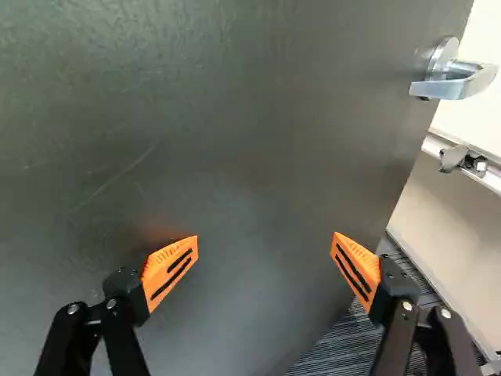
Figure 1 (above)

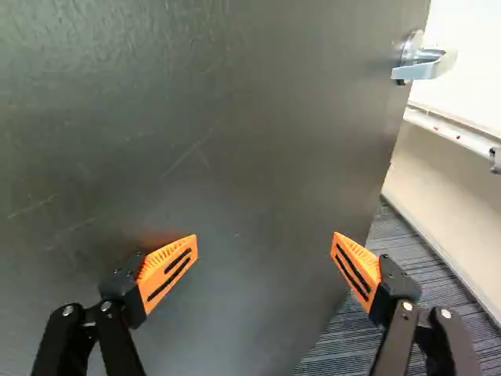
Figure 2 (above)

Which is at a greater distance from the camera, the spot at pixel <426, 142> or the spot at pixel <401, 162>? The spot at pixel <401, 162>.
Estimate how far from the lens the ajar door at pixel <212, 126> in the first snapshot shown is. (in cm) 13.9 centimeters.
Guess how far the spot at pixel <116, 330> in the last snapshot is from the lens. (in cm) 8.9 centimeters.
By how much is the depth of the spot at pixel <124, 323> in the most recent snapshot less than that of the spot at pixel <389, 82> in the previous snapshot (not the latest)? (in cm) 14.0 centimeters.
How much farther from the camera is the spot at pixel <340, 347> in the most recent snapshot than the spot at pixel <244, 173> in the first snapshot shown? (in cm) 61.3 centimeters.
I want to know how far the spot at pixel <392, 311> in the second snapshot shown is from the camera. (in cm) 10.1 centimeters.
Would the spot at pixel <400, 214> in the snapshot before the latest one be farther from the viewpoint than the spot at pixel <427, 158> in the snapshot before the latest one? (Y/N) Y.
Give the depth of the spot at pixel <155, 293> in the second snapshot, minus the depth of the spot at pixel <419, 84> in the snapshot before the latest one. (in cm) -10.9 centimeters.
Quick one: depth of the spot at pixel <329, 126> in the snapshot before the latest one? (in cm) 20.9 centimeters.
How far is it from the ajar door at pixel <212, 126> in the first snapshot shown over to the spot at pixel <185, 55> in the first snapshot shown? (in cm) 4.4 centimeters.
